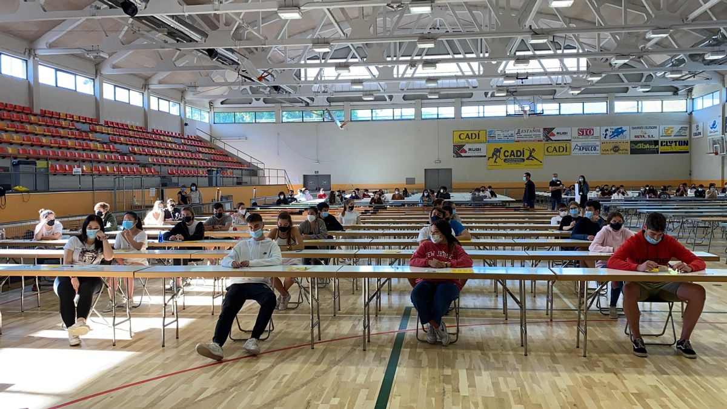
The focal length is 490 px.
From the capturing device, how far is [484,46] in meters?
22.2

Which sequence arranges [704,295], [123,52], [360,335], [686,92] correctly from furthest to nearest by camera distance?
[686,92] → [123,52] → [360,335] → [704,295]

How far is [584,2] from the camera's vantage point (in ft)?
59.4

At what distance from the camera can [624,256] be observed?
14.4 ft

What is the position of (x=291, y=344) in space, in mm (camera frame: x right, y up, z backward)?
(-687, -1328, -4656)

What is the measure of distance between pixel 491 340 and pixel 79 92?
19.6 meters

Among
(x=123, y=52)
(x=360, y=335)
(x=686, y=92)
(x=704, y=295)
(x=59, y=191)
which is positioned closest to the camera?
(x=704, y=295)

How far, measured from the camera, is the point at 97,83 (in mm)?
19719

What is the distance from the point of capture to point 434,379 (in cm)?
373

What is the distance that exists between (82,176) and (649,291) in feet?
46.4

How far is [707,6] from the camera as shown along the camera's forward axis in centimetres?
1315

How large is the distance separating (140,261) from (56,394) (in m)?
3.65

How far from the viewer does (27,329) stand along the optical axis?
17.3ft

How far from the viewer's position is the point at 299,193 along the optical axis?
2102cm

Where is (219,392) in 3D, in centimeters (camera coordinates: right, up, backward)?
(-105, -137, -357)

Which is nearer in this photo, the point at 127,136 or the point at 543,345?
the point at 543,345

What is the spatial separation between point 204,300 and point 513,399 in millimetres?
4550

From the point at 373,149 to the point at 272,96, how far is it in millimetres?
6829

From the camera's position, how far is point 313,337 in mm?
4582

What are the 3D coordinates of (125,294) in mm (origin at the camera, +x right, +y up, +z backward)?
(-3165, -1194, -6531)

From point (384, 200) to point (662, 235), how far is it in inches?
586

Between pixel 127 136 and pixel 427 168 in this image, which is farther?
pixel 427 168
